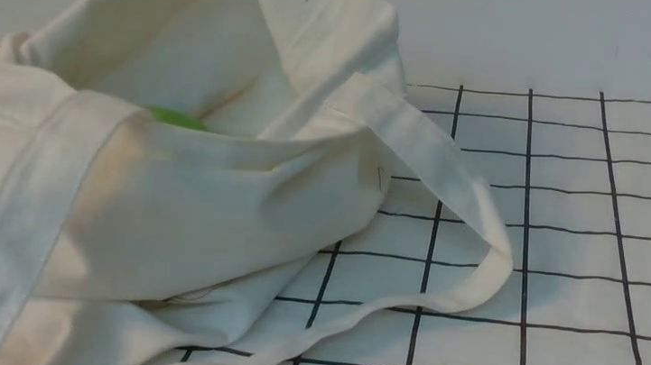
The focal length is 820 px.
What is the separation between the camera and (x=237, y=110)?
1.562 ft

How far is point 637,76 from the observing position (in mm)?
580

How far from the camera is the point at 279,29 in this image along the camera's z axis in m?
0.459

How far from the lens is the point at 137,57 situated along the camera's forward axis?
1.472ft

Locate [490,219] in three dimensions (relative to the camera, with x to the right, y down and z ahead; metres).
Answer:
(0.075, 0.017, 0.370)

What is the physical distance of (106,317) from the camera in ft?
1.147

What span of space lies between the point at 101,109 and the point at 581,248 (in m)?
0.257

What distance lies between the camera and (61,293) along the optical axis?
0.339 metres

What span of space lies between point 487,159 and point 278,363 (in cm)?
21.9

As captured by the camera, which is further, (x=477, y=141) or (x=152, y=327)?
(x=477, y=141)

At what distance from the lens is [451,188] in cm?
37.6

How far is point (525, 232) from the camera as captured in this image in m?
0.436

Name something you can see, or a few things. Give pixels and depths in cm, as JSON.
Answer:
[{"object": "bag", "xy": [141, 193], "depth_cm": 33.1}]

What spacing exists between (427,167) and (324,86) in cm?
6.0

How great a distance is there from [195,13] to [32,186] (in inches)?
7.68

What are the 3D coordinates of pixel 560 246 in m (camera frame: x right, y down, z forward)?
(0.124, 0.034, 0.426)

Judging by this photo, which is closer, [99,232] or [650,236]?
[99,232]
